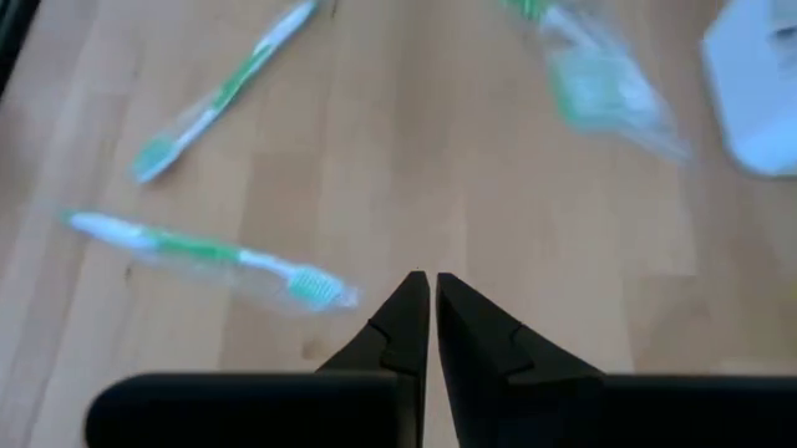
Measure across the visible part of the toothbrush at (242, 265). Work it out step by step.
Actual span ~ 18.7 cm
Edges: (76, 211), (357, 303)
Apparent span = sqrt((357 - 76)**2 + (303 - 211)**2) = 296 px
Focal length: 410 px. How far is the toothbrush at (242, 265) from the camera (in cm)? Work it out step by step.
Depth = focal length * actual span / apparent span = 410 * 18.7 / 296 = 25.9 cm
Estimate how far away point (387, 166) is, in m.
0.266
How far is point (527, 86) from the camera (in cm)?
28.5
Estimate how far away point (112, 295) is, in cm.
23.9
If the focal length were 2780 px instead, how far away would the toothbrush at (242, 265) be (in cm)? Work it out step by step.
Depth = focal length * actual span / apparent span = 2780 * 18.7 / 296 = 175.6 cm
